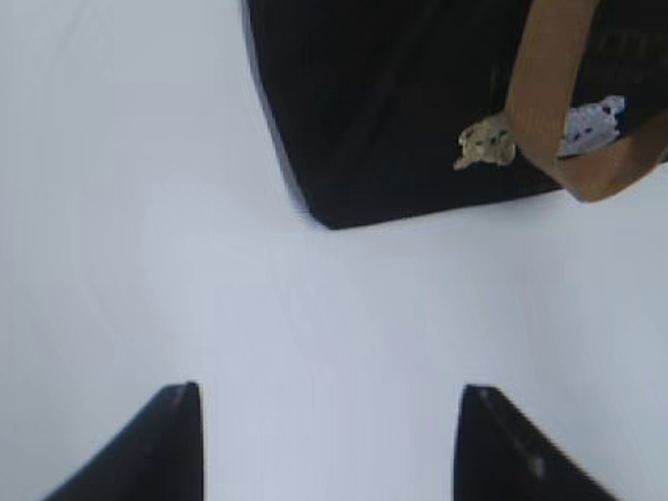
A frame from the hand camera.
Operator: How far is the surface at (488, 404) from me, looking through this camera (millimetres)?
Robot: 110 millimetres
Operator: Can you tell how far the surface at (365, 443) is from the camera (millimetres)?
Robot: 329 millimetres
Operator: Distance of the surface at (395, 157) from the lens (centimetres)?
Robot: 30.8 centimetres
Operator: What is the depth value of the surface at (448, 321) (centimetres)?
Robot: 35.2 centimetres
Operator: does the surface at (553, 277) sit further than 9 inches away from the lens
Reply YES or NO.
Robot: YES
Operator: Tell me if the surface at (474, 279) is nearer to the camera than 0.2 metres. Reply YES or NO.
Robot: NO
